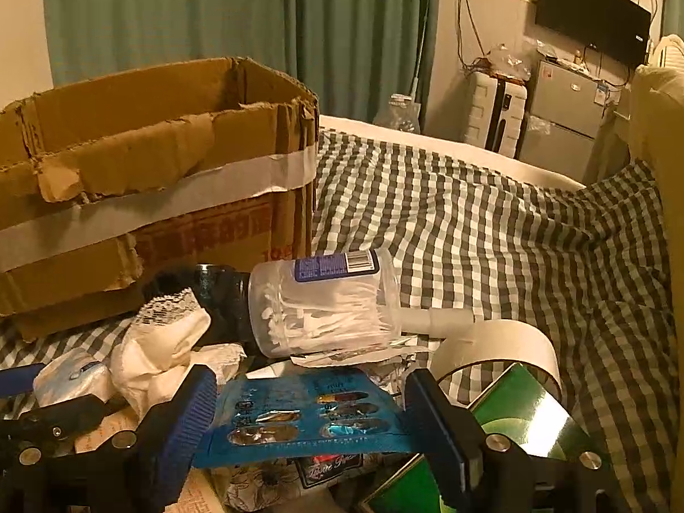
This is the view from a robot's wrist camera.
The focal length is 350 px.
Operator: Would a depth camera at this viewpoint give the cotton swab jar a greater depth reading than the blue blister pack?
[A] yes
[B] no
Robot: [A]
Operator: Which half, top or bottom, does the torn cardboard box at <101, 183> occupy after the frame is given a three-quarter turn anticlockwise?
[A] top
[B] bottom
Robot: [A]
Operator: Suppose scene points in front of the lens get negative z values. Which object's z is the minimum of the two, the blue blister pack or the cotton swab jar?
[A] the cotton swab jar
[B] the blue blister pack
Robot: [A]
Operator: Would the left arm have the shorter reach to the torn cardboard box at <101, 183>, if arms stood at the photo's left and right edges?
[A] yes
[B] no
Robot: [A]
